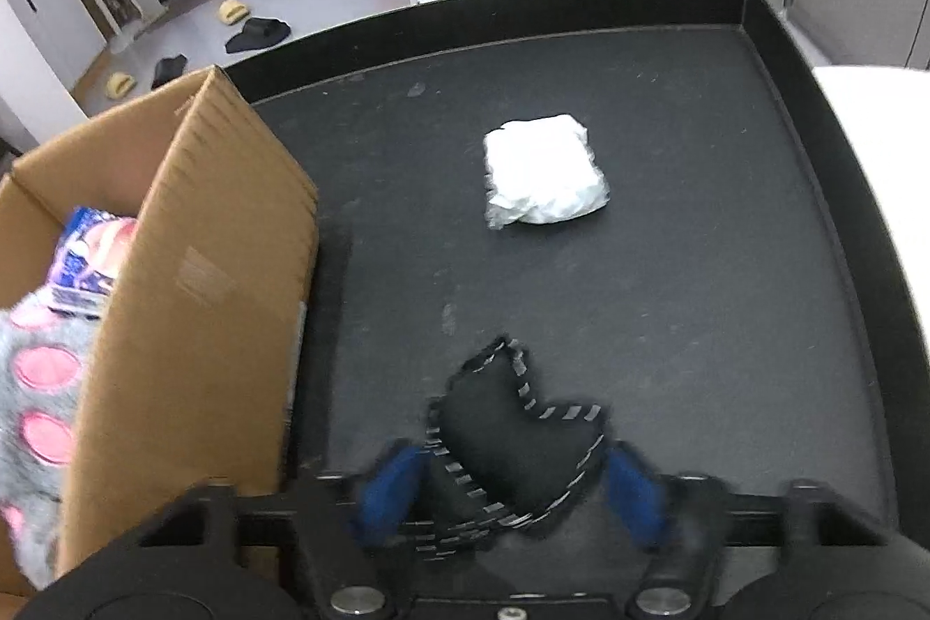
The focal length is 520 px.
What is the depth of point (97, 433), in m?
0.091
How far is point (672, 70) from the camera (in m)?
0.234
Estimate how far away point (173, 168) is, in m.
0.120
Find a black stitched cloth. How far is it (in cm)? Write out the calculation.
Pixel: (515, 459)
Endpoints: (428, 555), (544, 401)
Size in pixels = sqrt((544 - 428)^2 + (555 - 401)^2) = 193 px
Physical size: about 6.3 cm
Distance = focal length * physical size / size in pixels = 520 * 6.3 / 193 = 17.0 cm
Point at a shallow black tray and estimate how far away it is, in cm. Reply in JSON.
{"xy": [735, 308], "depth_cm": 17.7}
